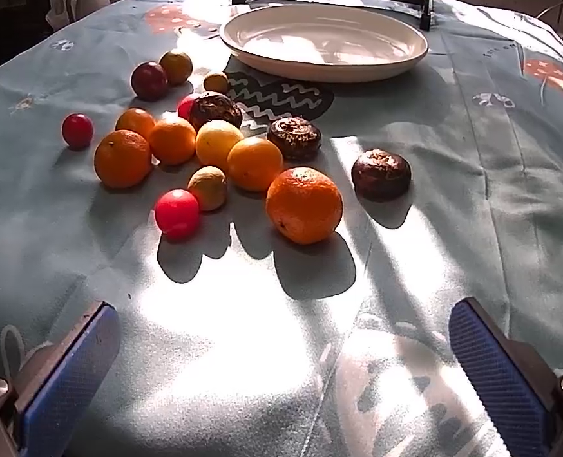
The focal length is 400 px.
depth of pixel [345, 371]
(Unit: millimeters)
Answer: 167 mm.
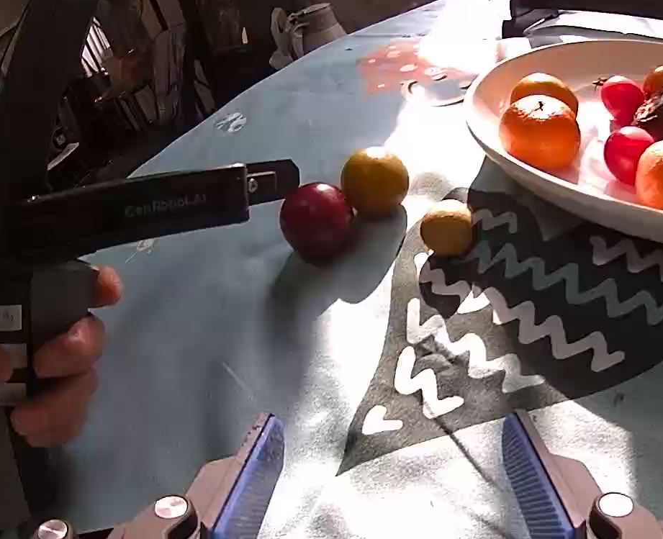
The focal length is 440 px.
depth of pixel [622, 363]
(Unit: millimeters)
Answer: 134 mm.
